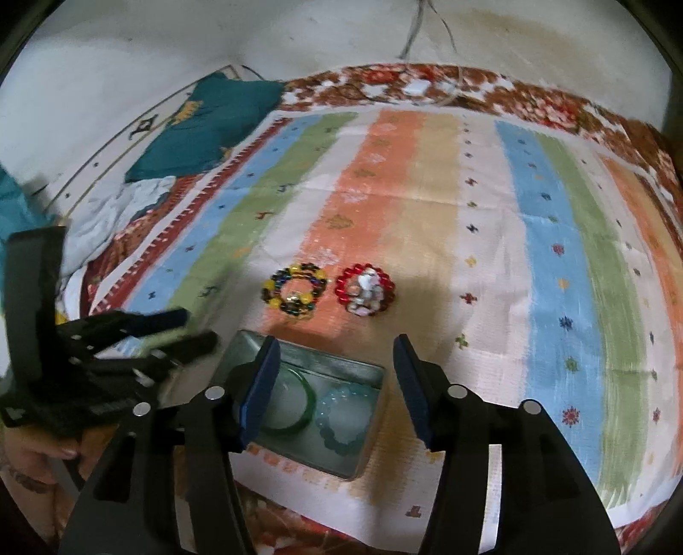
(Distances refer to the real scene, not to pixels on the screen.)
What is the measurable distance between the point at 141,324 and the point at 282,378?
0.15 metres

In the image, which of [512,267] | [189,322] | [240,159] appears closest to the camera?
[512,267]

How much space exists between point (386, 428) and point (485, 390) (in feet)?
0.33

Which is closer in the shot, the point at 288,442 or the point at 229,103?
the point at 288,442

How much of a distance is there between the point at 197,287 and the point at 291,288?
0.524ft

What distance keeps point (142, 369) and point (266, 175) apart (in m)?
0.50

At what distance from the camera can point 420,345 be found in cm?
25.3

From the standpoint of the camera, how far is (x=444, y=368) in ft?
0.75

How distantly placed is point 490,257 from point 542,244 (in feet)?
0.31

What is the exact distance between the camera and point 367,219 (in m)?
0.38

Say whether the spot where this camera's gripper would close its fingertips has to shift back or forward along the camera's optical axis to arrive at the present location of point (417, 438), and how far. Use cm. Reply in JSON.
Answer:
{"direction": "forward", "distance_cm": 6.6}

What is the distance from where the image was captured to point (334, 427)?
22.0 cm

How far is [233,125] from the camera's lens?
66.6 centimetres

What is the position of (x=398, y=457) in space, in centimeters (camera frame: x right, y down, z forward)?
(5.1, 15.5, 18.8)

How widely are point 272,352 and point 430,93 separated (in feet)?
2.94

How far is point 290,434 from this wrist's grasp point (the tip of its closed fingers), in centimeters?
15.4

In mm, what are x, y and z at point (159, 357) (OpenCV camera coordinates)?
(-105, 45, 122)

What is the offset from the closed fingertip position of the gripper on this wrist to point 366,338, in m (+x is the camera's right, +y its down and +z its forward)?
(0.027, 0.026, 0.143)

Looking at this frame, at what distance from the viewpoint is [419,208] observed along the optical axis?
1.225ft

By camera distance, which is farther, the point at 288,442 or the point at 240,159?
the point at 240,159

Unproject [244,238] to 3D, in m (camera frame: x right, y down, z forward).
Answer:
(-0.156, -0.067, 0.405)

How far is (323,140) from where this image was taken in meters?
0.57

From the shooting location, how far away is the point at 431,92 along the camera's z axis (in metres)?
0.66

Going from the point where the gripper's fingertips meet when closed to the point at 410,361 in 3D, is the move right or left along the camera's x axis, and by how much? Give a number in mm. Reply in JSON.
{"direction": "right", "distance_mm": 25}

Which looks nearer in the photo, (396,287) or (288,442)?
(288,442)

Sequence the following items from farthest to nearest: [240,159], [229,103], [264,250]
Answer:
1. [229,103]
2. [240,159]
3. [264,250]

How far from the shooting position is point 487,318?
0.823ft
